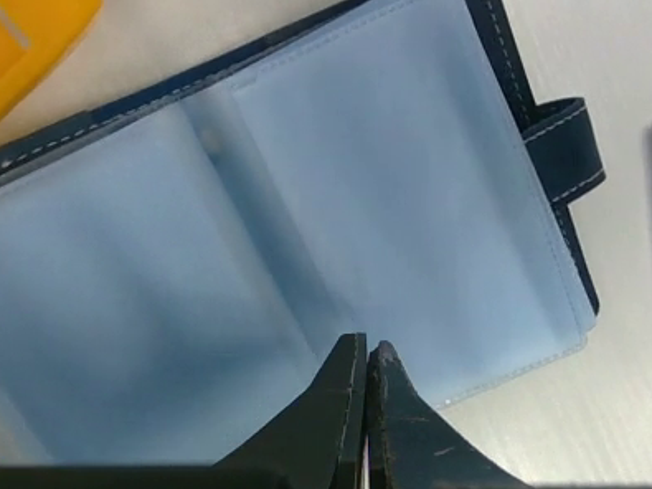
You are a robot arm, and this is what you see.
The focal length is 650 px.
As far as I can tell, pixel (x=85, y=195) is 13.0 centimetres from the camera.
distance from pixel (x=85, y=195) to pixel (x=236, y=170) is roughly 3.0 centimetres
Pixel (x=121, y=235) is at a depth of 13.1 centimetres.
The distance from the camera to pixel (x=119, y=131) comes out to 13.2 centimetres.
The estimated distance from pixel (x=557, y=281) to pixel (x=228, y=433) is 8.5 centimetres.
The camera sees pixel (x=228, y=433) at a depth of 14.3 centimetres.
